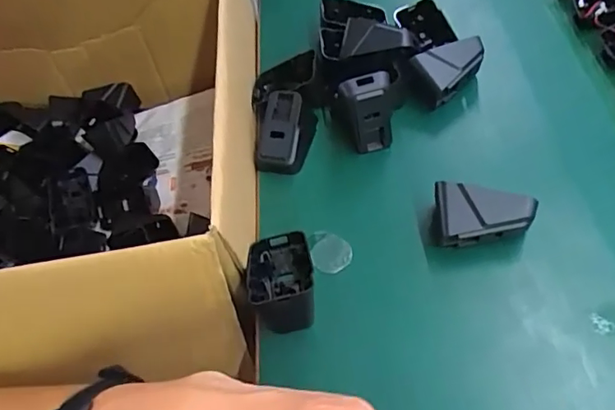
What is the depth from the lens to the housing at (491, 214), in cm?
35.8
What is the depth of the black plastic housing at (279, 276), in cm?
36.2
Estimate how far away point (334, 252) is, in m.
0.380
